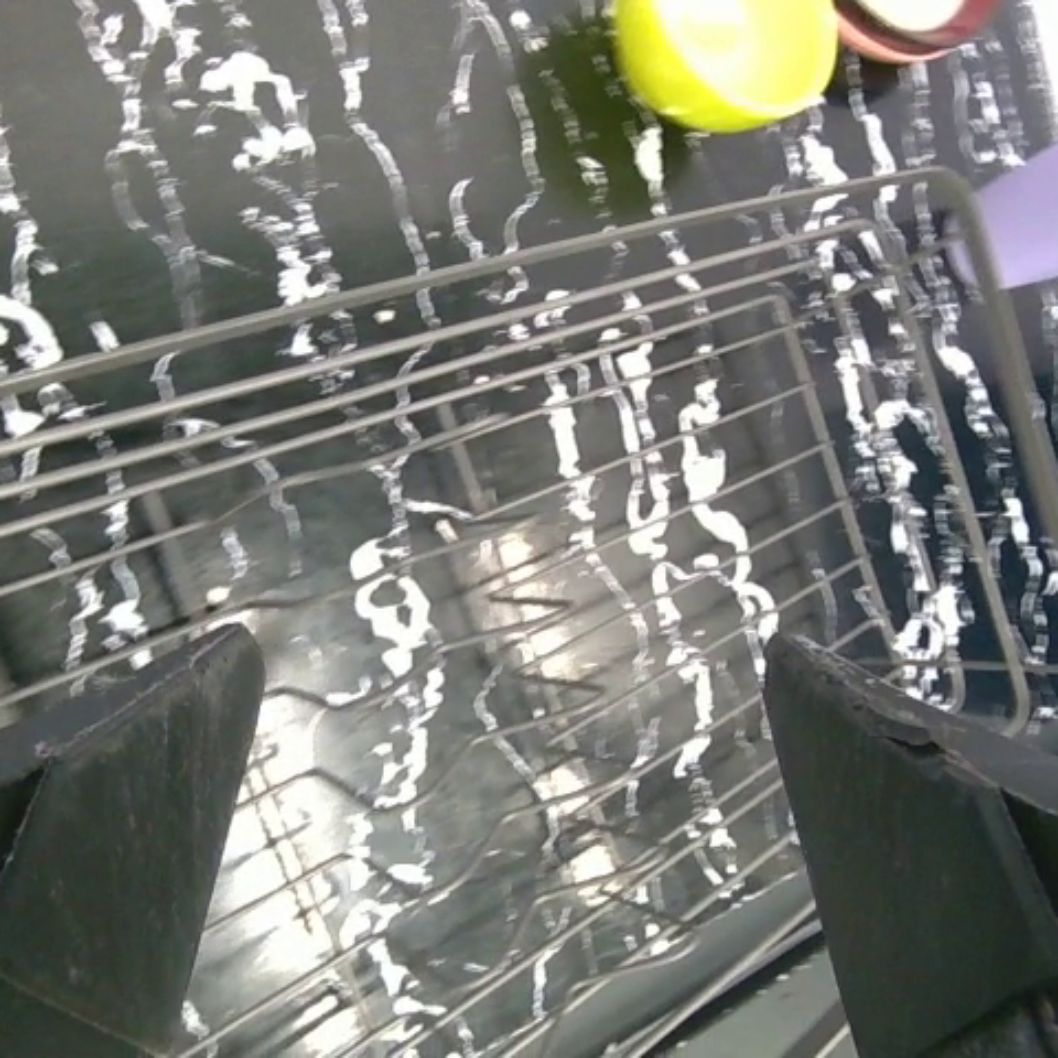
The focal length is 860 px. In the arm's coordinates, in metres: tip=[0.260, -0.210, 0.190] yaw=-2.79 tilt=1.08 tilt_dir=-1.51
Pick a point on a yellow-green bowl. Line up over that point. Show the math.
Yellow-green bowl: pixel (757, 60)
Going straight down, the gripper lands at: (275, 651)
Offset right in the picture ≈ 0.203 m
Offset up in the picture ≈ 0.283 m
Picture right, in the arm's axes = (cos(yaw), sin(yaw)) = (cos(-2.79), sin(-2.79)) = (-0.939, -0.344)
Picture up, in the arm's axes = (-sin(yaw), cos(yaw)) = (0.344, -0.939)
Move = offset right × picture right + offset up × picture up = 0.203 × (-0.939, -0.344) + 0.283 × (0.344, -0.939) = (-0.093, -0.336) m
Target = tip + move = (0.260, -0.210) + (-0.093, -0.336) = (0.167, -0.546) m
Distance to move = √((-0.093)² + (-0.336)²) = 0.349 m
Lined up already (within 0.02 m)? 0.349 ≥ 0.02, so no
